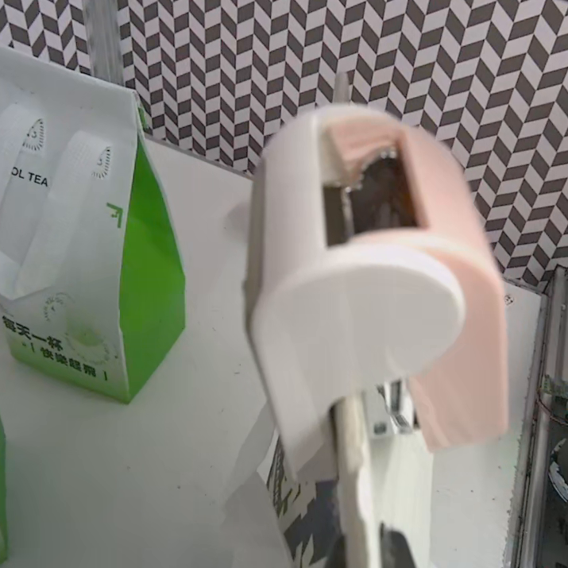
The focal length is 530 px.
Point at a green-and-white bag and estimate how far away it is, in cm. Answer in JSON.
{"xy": [85, 272], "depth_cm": 39.6}
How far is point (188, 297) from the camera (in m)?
0.570
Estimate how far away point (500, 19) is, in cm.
59.4
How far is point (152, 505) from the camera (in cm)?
41.4
